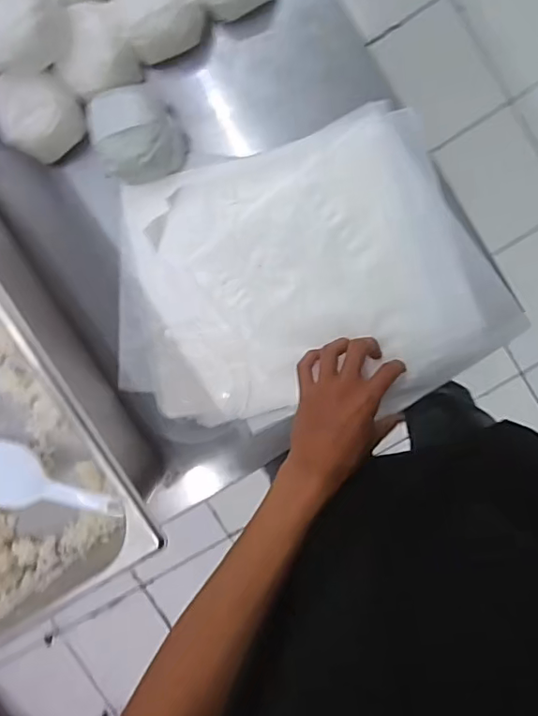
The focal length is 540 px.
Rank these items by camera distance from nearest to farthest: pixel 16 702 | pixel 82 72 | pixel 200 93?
1. pixel 82 72
2. pixel 200 93
3. pixel 16 702

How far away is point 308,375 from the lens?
1.775 ft

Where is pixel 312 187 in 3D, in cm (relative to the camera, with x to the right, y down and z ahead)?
(4.4, -17.0, 53.5)

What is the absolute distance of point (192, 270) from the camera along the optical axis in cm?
56.9

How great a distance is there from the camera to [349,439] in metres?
0.48

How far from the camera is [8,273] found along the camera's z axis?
55.5cm

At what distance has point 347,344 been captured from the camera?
1.712 ft

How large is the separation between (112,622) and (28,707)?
0.35 m

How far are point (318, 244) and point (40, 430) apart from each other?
14.54 inches

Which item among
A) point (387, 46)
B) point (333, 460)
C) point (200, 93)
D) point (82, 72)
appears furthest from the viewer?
point (387, 46)

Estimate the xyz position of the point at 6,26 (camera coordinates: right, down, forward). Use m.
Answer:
(-0.229, -0.290, 0.477)

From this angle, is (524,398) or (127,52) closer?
(127,52)

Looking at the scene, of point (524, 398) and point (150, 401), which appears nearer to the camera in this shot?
point (150, 401)

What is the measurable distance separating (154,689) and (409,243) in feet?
1.43

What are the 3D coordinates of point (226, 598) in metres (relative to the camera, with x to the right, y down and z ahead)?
(-0.032, 0.184, 0.422)

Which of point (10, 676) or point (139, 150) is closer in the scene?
point (139, 150)

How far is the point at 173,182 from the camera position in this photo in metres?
0.55

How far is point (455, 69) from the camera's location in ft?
4.14

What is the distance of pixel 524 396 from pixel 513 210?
1.540 ft

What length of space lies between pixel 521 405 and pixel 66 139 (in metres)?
1.22

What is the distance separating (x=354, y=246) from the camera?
0.54 m

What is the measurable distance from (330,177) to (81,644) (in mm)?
1601

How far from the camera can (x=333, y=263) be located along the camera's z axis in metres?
0.55
